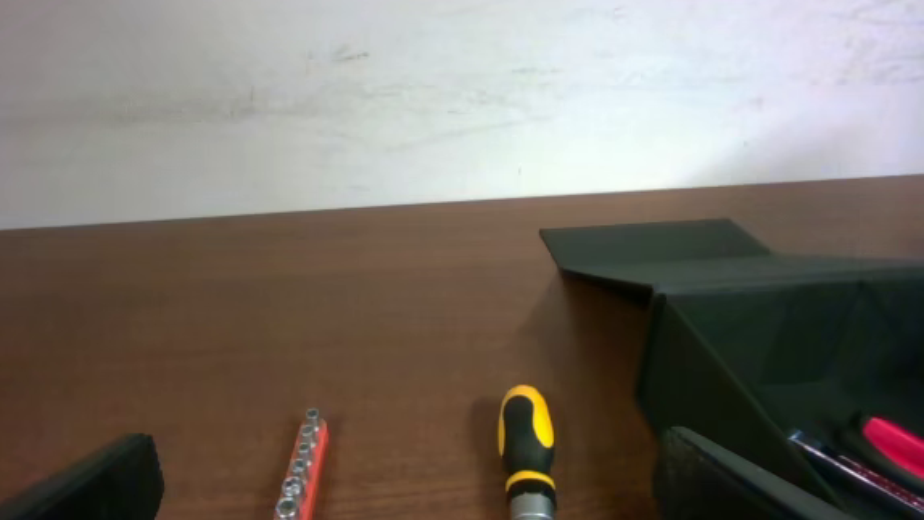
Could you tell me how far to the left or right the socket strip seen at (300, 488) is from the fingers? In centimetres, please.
Left: 5.6 centimetres

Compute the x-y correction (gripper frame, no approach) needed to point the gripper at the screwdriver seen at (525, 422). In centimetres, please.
Right: 6.4 centimetres / down: 12.8 centimetres

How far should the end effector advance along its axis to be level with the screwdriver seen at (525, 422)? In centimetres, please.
About 15.2 centimetres

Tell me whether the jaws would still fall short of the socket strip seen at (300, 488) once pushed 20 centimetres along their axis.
No

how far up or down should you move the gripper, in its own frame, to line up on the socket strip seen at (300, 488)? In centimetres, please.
Down: 14.4 centimetres

